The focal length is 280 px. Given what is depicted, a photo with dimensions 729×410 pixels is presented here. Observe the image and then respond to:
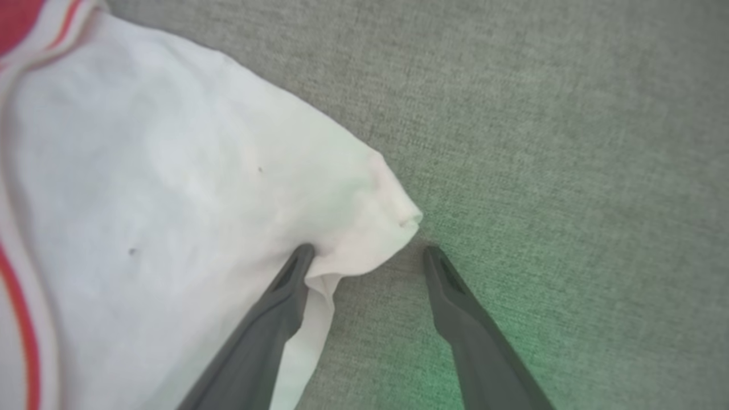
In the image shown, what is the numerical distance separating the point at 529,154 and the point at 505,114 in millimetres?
16

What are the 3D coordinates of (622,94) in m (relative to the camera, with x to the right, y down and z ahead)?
(0.089, -0.038, 0.092)

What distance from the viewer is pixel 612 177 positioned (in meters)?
0.095

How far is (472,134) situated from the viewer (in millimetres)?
98

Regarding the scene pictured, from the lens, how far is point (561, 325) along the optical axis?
98 millimetres

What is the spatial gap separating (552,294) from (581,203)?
34 mm

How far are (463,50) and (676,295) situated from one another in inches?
4.48

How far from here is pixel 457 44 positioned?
0.316ft

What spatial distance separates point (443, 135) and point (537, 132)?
0.105ft

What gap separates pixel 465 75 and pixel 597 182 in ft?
0.194

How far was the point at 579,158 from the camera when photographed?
0.095 metres

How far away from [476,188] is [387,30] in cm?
6.4

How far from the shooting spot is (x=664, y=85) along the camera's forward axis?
0.091 m

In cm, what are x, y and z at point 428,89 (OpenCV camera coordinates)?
(2.3, -4.0, 9.8)

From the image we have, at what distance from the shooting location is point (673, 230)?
0.093 metres

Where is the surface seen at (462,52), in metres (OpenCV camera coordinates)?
(0.035, -0.053, 0.096)

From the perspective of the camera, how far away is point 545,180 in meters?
0.097

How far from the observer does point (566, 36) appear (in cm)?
9.3
